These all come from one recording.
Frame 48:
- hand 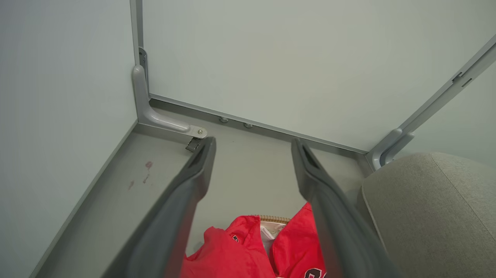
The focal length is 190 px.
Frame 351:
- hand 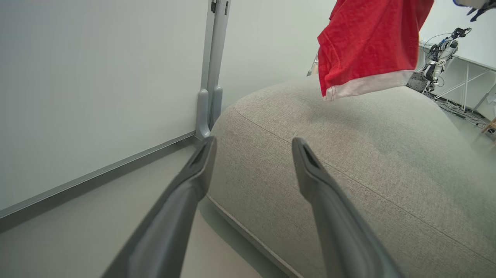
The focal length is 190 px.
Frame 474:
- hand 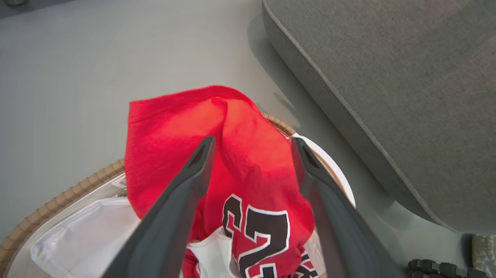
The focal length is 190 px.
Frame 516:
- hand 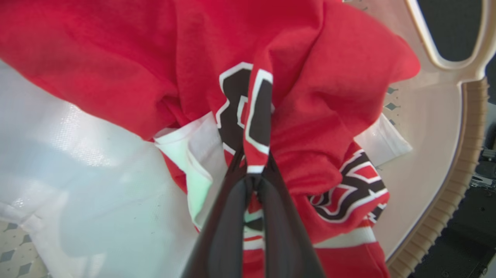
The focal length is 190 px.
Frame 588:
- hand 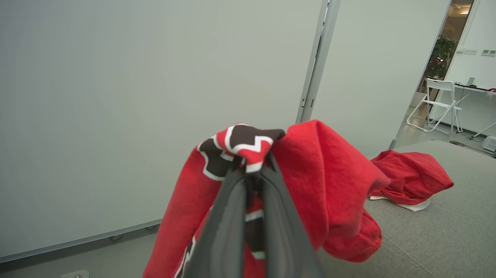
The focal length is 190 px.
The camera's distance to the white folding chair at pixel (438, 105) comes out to 2895 millimeters.
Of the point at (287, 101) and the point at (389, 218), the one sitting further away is the point at (287, 101).
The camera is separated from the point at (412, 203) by 407 millimeters.
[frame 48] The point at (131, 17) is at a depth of 384 millimeters.
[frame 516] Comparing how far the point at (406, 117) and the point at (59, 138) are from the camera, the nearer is the point at (59, 138).
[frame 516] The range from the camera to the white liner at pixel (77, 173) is 127 millimeters.
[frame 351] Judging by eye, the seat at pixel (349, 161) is 280 millimeters from the camera.
